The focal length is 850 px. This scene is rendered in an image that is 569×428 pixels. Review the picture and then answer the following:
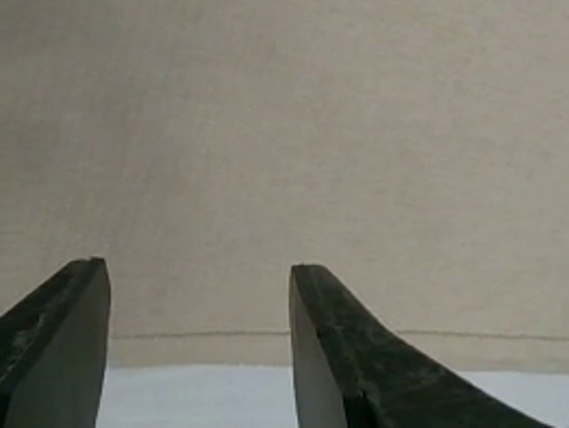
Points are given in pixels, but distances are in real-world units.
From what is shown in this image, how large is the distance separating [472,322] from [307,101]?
0.118 metres

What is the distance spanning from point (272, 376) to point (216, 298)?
40mm

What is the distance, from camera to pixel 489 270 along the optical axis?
28.8 centimetres

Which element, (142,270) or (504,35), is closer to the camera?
(142,270)

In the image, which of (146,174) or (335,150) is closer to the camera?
(146,174)

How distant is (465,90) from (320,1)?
5.9cm

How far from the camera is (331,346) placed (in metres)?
0.101

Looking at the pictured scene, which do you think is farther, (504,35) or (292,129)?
(504,35)

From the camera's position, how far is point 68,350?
0.113 m

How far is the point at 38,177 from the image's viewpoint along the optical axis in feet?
0.626

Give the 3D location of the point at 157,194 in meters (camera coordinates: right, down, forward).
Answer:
(-0.031, -0.005, 0.208)

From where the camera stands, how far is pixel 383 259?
258 millimetres

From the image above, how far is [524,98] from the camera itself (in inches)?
10.18

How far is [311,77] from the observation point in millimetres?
215

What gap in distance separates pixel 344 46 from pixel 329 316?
0.119 m

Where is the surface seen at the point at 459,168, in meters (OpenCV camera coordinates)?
(0.052, -0.014, 0.257)

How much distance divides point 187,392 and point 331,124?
8.6cm

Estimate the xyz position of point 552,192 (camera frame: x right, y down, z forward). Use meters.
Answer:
(0.088, -0.007, 0.287)

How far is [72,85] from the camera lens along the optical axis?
0.607 feet

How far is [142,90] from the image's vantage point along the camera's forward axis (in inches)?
7.64

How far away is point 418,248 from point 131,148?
0.341 feet
